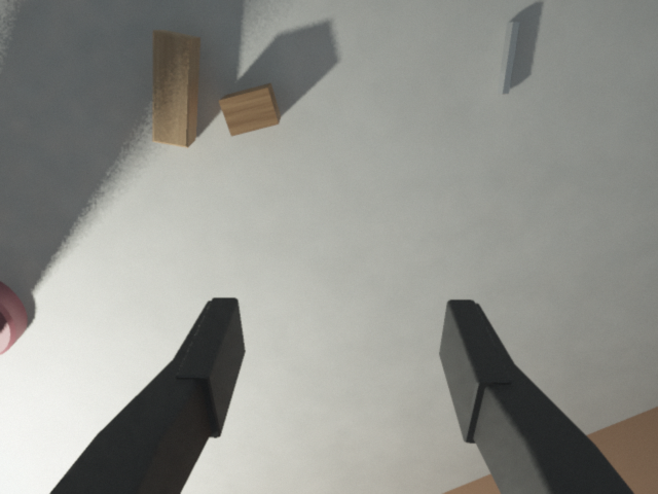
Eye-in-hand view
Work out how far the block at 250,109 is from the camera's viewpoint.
~280 millimeters
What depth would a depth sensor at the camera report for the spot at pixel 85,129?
~307 millimeters
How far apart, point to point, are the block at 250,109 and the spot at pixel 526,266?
~274 millimeters
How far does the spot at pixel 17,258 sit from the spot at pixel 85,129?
~138 millimeters
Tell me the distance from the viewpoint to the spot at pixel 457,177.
~335 millimeters
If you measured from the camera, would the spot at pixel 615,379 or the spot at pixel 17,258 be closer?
The spot at pixel 17,258
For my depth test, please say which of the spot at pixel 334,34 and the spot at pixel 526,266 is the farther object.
The spot at pixel 526,266
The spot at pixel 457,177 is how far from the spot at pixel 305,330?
~198 millimeters
